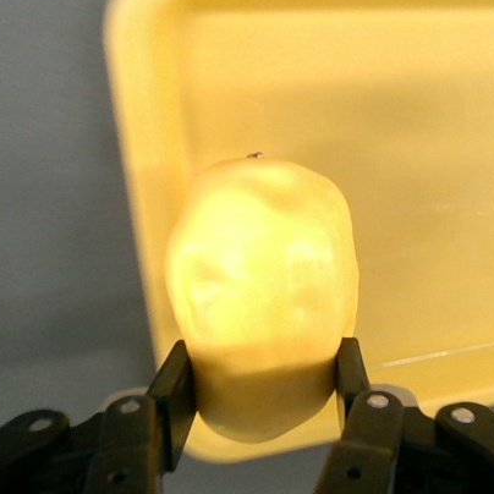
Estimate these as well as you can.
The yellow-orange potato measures 5.5 centimeters across.
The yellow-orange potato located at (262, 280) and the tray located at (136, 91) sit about 11.5 centimeters from each other.
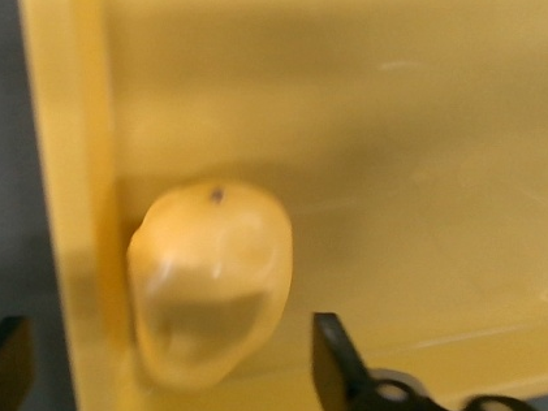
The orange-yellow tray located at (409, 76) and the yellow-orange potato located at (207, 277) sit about 12.1 centimeters from each other.
